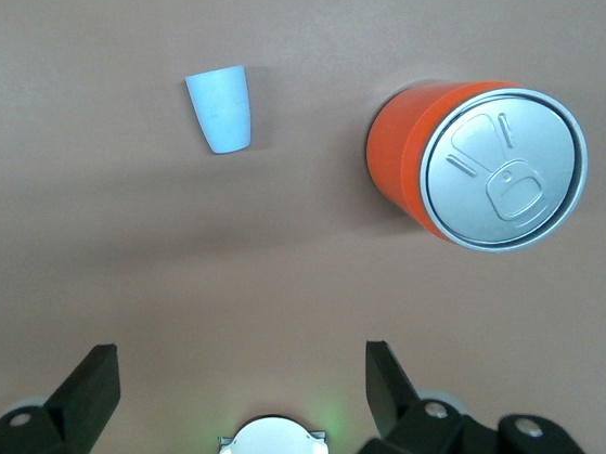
Prompt: Is the light-blue cup at a distance of less than 40 inches from the tips of the gripper fingers? (yes/no)
Response: Yes.

Prompt: does the gripper need to shift left to line up with the grey pull-tab lid
(yes/no)
Response: No.

Prompt: How far ahead of the fingertips is the grey pull-tab lid, measured along the gripper's pointing direction? Report lengths in inches.
Response: That'd be 9.9 inches.

